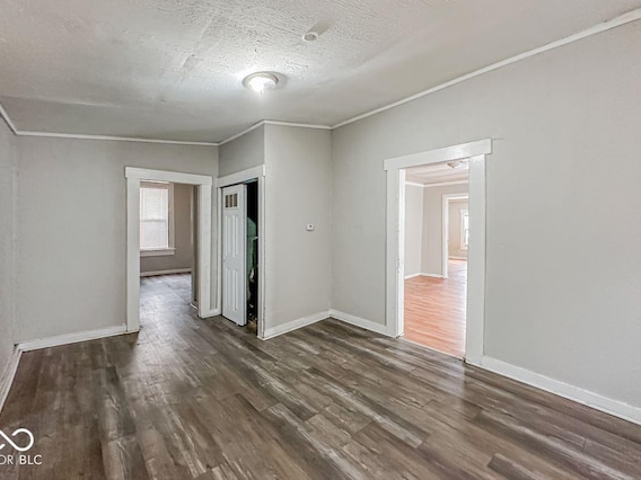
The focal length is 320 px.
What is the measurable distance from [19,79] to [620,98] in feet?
14.7

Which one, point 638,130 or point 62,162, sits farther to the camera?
point 62,162

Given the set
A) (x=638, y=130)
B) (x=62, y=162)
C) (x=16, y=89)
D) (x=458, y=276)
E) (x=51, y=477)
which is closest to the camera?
(x=51, y=477)

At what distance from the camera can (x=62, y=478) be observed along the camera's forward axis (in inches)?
68.8

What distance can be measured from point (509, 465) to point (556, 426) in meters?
0.62

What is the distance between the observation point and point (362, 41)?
223cm

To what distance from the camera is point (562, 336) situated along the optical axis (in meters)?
2.52

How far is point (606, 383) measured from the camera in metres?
2.31

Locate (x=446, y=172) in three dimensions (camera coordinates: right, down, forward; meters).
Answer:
(2.97, -1.59, 7.46)

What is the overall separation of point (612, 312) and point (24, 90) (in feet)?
16.3

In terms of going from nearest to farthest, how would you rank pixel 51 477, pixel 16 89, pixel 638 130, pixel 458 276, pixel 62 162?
pixel 51 477, pixel 638 130, pixel 16 89, pixel 62 162, pixel 458 276

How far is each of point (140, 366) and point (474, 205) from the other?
365cm

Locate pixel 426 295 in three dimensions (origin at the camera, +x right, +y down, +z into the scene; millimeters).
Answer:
(2069, 1095, 6203)

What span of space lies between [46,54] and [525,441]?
4.12 metres

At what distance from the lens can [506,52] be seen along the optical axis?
2562mm

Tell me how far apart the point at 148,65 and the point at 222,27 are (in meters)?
0.81

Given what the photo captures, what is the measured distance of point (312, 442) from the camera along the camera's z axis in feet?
6.70

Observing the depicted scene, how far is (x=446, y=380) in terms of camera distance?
2813 mm

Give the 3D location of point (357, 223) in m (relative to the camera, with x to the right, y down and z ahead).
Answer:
(0.49, -0.22, 4.21)

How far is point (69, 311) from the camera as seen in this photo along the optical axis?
3835 millimetres

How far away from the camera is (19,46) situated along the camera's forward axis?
6.73ft

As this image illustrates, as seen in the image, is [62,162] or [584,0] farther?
[62,162]

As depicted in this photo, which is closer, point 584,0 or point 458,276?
point 584,0
